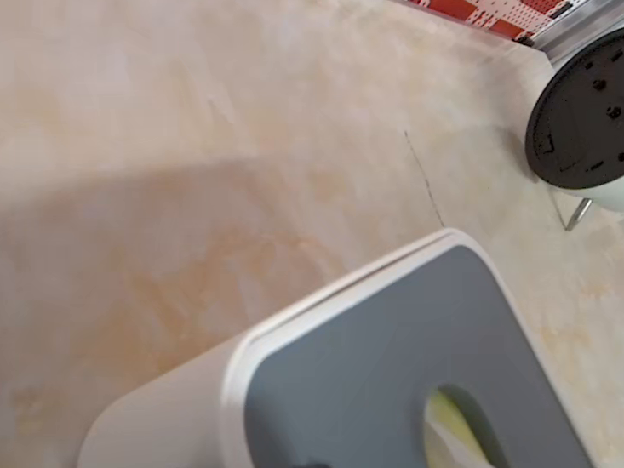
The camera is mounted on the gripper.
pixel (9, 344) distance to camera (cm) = 13.2
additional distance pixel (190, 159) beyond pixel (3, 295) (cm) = 6.4
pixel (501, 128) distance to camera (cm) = 43.2
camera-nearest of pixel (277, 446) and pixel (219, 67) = pixel (277, 446)
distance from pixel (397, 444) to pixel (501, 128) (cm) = 34.7
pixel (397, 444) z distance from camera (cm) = 12.6
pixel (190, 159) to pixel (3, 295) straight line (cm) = 8.2
